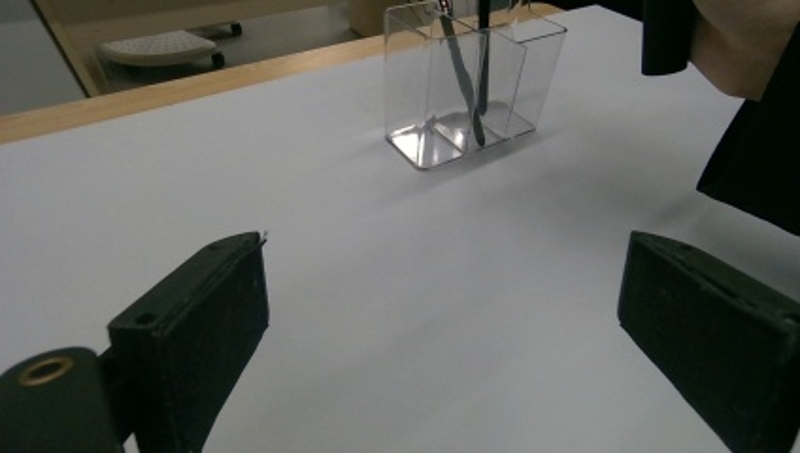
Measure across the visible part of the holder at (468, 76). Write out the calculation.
True size ≈ 13.3 cm
Edge pixels: (385, 84), (550, 84)
Size in the image = 550 − 385 = 165 px
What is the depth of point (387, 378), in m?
0.201
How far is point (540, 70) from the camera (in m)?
0.314
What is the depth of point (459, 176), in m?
0.314
